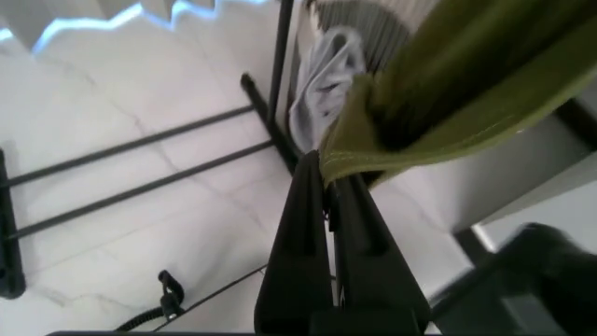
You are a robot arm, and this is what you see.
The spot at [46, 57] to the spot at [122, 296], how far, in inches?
about 31.2 in
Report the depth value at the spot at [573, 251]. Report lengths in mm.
about 337 mm
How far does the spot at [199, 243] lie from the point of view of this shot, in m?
about 0.778 m
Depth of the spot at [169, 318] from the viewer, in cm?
about 50.8 cm
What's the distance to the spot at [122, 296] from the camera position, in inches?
about 27.3 in
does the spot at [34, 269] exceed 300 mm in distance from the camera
yes
